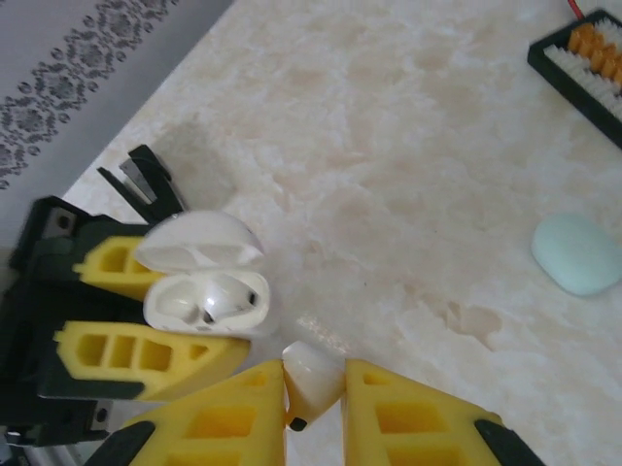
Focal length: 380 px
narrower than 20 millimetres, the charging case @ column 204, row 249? no
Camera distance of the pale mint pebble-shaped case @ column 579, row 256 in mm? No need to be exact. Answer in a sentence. The distance from the camera to the pale mint pebble-shaped case @ column 579, row 256 is 254 millimetres.
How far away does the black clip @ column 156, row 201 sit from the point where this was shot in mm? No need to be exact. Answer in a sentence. From where the picture was taken, the black clip @ column 156, row 201 is about 409 millimetres away.
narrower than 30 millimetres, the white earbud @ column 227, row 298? yes
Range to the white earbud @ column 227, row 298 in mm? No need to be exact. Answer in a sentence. The distance from the camera to the white earbud @ column 227, row 298 comes out to 120 millimetres.
